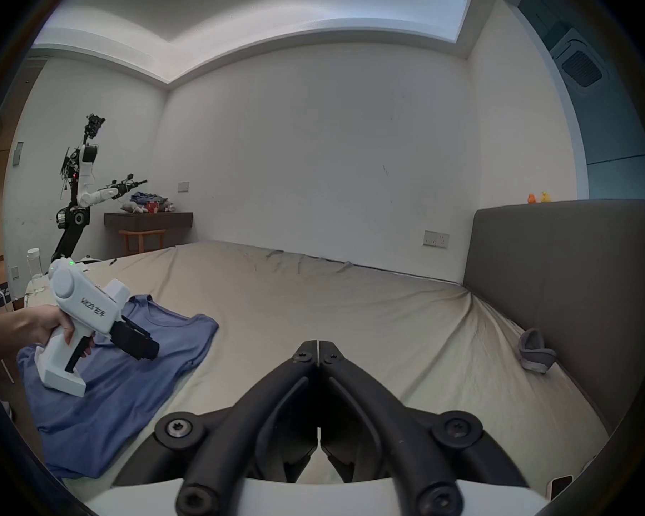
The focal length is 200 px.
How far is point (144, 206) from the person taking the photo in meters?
1.241

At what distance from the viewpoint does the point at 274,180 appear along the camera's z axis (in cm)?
139.6

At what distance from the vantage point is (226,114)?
138.3 centimetres

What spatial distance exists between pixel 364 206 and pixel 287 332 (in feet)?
3.355

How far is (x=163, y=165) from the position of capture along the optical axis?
1626 mm

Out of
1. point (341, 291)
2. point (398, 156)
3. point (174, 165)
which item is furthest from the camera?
point (174, 165)

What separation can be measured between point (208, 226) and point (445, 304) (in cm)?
182.6

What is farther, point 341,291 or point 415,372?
point 341,291

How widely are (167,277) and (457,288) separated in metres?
1.505

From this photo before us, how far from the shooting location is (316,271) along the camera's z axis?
3.566 ft

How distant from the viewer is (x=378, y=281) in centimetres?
101.3

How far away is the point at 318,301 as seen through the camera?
0.706 metres

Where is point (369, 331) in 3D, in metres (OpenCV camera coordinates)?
(0.132, 0.206, 0.534)

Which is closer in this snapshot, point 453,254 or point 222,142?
point 453,254

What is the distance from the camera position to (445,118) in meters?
1.034

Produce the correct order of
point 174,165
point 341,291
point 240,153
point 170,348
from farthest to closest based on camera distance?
point 174,165, point 240,153, point 341,291, point 170,348

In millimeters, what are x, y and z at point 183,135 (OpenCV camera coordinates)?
(-1425, -1272, 1518)

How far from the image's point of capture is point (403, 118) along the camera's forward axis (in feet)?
3.654

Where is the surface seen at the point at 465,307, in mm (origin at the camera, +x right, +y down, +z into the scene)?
(631, 218, 739)

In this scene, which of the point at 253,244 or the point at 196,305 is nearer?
the point at 196,305

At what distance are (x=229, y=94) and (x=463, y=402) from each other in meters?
2.375

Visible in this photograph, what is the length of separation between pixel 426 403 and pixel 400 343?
208 millimetres

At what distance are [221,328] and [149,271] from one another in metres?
0.585
